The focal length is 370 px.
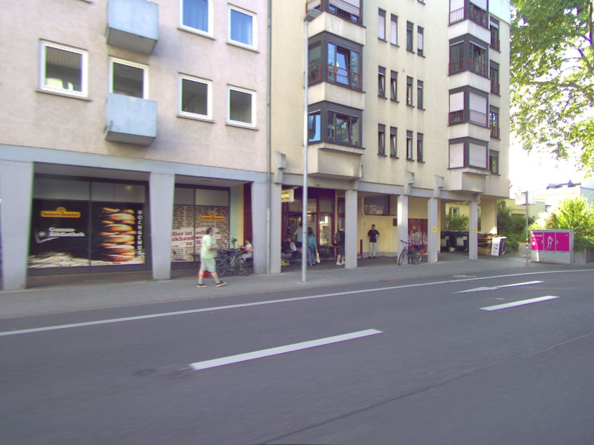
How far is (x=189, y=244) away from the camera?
50.4ft

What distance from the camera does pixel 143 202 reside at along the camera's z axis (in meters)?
14.4

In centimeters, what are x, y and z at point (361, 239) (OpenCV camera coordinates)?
(366, 93, 2071)

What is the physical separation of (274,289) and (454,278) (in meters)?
5.96

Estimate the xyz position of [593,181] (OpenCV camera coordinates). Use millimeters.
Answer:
(47683, -6403, 58838)

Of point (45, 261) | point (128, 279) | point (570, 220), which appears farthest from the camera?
point (570, 220)

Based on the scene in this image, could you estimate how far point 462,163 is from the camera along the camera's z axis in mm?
19300

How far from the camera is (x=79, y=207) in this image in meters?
13.2

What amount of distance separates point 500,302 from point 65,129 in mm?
11921

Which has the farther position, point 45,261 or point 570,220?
point 570,220

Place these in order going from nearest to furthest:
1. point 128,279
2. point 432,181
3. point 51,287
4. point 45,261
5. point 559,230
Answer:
1. point 51,287
2. point 128,279
3. point 45,261
4. point 432,181
5. point 559,230

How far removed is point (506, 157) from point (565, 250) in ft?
21.2

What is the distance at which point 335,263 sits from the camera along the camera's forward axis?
16121mm

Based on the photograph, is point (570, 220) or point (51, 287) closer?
point (51, 287)

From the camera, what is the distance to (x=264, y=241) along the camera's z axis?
45.4 ft

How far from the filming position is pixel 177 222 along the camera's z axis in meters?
15.1

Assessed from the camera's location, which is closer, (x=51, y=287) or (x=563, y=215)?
(x=51, y=287)

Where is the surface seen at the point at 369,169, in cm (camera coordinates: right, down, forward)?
(334, -233, 1684)

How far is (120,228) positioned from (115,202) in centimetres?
97

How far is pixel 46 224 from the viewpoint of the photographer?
12.7 m

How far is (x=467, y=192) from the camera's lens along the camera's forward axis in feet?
69.5

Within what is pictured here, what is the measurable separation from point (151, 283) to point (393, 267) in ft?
30.5

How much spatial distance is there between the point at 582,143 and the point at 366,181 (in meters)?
31.3
